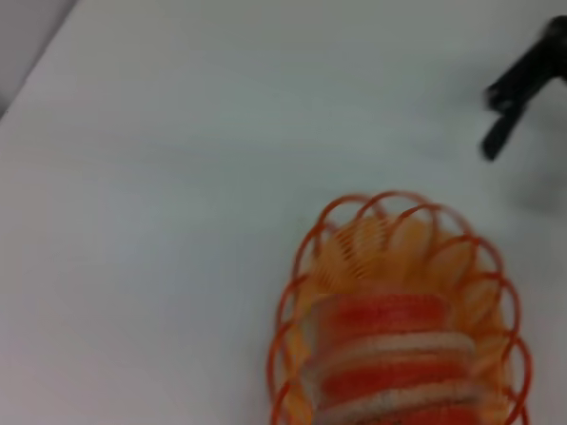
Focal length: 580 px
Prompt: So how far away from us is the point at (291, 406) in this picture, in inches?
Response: Approx. 12.6 inches.

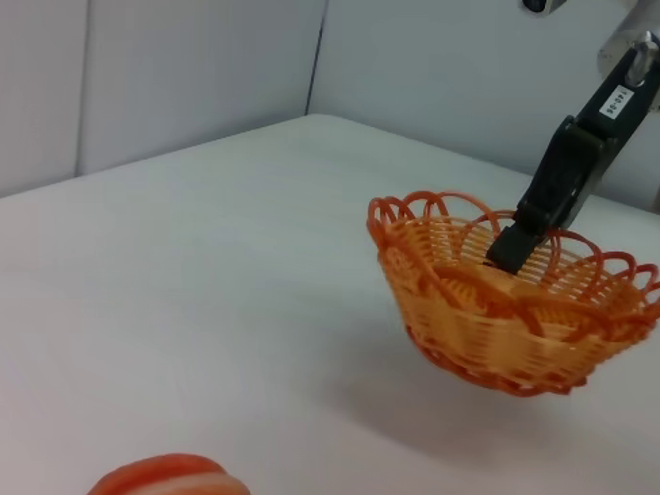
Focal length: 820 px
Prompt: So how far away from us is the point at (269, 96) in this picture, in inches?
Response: Approx. 31.6 inches.

